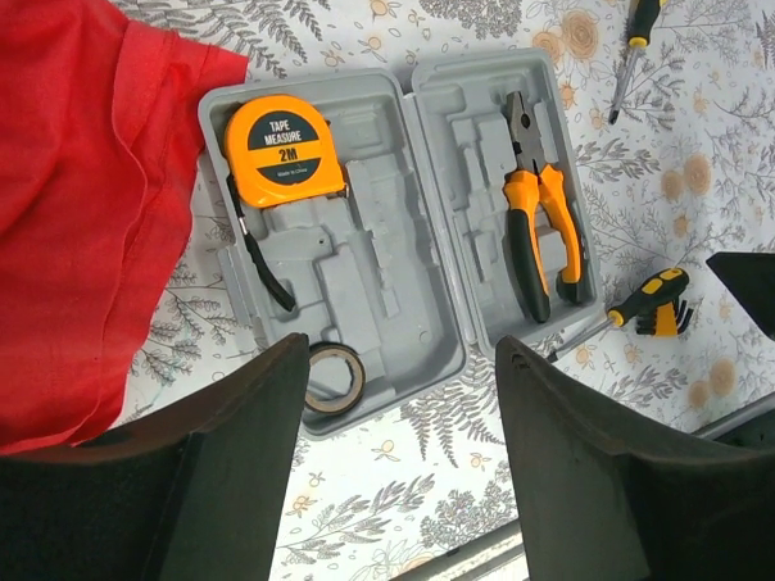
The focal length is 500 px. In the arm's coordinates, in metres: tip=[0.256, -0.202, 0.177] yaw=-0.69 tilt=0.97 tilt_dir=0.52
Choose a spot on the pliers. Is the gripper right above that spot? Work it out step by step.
Pliers: at (535, 184)
Going straight down, the gripper lands at: (281, 312)
Gap right in the picture ≈ 0.172 m
Gap up in the picture ≈ 0.087 m
Picture right, in the arm's axes = (cos(yaw), sin(yaw)) = (cos(-0.69), sin(-0.69)) = (0.771, -0.637)
Picture up, in the arm's axes = (-sin(yaw), cos(yaw)) = (0.637, 0.771)
Move = gap right × picture right + gap up × picture up = 0.172 × (0.771, -0.637) + 0.087 × (0.637, 0.771) = (0.188, -0.042) m
Goal = tip + move = (0.256, -0.202) + (0.188, -0.042) = (0.444, -0.244) m
Length of the move = √(0.188² + (-0.042)²) = 0.193 m
Lined up (within 0.02 m)? 0.193 ≥ 0.02, so no
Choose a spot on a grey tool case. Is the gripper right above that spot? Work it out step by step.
Grey tool case: at (397, 269)
Going straight down, the gripper lands at: (281, 312)
Gap right in the picture ≈ 0.075 m
Gap up in the picture ≈ 0.026 m
Picture right, in the arm's axes = (cos(yaw), sin(yaw)) = (cos(-0.69), sin(-0.69)) = (0.771, -0.637)
Picture up, in the arm's axes = (-sin(yaw), cos(yaw)) = (0.637, 0.771)
Move = gap right × picture right + gap up × picture up = 0.075 × (0.771, -0.637) + 0.026 × (0.637, 0.771) = (0.074, -0.028) m
Goal = tip + move = (0.256, -0.202) + (0.074, -0.028) = (0.330, -0.230) m
Length of the move = √(0.074² + (-0.028)²) = 0.079 m
Lined up (within 0.02 m)? 0.079 ≥ 0.02, so no
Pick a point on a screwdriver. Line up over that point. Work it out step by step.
Screwdriver: at (638, 41)
Going straight down, the gripper lands at: (281, 312)
Gap right in the picture ≈ 0.296 m
Gap up in the picture ≈ 0.222 m
Picture right, in the arm's axes = (cos(yaw), sin(yaw)) = (cos(-0.69), sin(-0.69)) = (0.771, -0.637)
Picture up, in the arm's axes = (-sin(yaw), cos(yaw)) = (0.637, 0.771)
Move = gap right × picture right + gap up × picture up = 0.296 × (0.771, -0.637) + 0.222 × (0.637, 0.771) = (0.370, -0.017) m
Goal = tip + move = (0.256, -0.202) + (0.370, -0.017) = (0.626, -0.219) m
Length of the move = √(0.370² + (-0.017)²) = 0.370 m
Lined up before the move (within 0.02 m)? 0.370 ≥ 0.02, so no
